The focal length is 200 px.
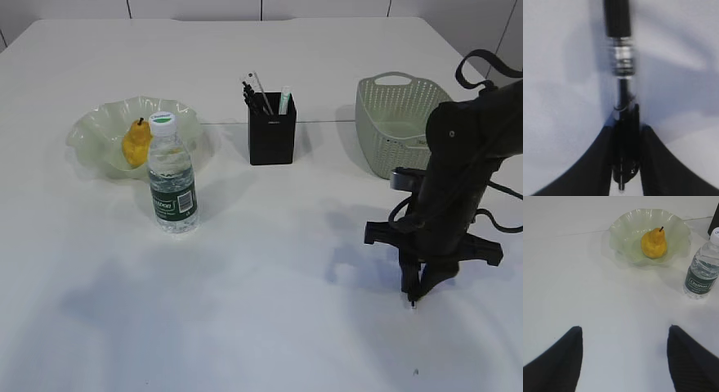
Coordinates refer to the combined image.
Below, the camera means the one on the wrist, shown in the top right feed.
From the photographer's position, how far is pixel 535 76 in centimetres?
10.6

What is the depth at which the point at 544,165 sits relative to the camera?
0.429ft

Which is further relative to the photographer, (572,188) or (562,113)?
(562,113)

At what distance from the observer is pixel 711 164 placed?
0.422 feet

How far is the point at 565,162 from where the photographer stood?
0.13 metres

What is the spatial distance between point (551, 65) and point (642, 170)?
0.07m

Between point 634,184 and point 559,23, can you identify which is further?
point 634,184

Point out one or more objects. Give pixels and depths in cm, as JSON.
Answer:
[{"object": "pen", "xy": [619, 48], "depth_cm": 9.4}]

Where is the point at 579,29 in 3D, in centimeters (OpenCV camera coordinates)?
(-2.0, -3.3, 9.5)

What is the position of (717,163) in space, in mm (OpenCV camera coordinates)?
(61, 42, 128)

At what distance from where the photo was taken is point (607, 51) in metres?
0.10

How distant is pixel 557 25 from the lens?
0.10 meters

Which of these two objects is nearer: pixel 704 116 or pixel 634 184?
pixel 704 116

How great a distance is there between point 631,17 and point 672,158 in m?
0.07

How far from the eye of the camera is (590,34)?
96 mm

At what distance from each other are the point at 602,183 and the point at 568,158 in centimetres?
6.1

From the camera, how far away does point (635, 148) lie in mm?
113

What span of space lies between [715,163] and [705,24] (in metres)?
0.09
